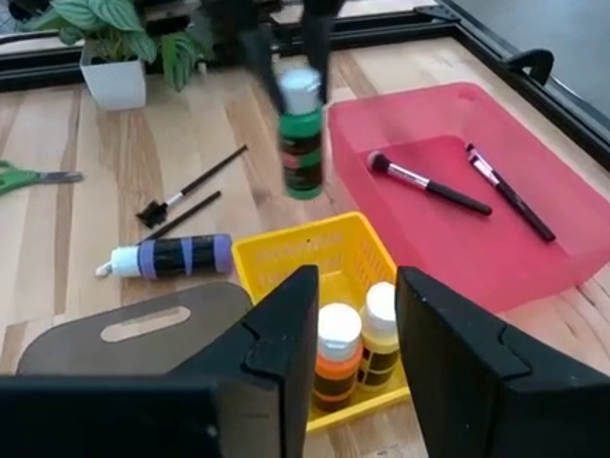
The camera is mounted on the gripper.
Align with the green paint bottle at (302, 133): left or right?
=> Left
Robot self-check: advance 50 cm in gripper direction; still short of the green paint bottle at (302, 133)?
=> No
